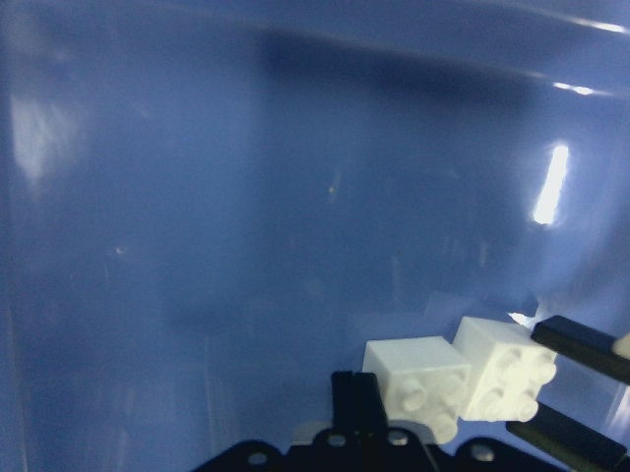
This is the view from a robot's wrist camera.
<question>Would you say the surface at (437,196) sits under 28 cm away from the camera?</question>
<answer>Yes</answer>
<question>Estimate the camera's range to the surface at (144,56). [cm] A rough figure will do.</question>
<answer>Approx. 12 cm</answer>
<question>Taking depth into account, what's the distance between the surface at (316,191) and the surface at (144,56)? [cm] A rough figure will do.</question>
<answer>Approx. 6 cm</answer>
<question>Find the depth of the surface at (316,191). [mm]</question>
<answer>Approx. 141 mm</answer>
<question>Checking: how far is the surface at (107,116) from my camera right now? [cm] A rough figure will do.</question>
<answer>Approx. 12 cm</answer>
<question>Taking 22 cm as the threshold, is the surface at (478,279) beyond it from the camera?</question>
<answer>No</answer>
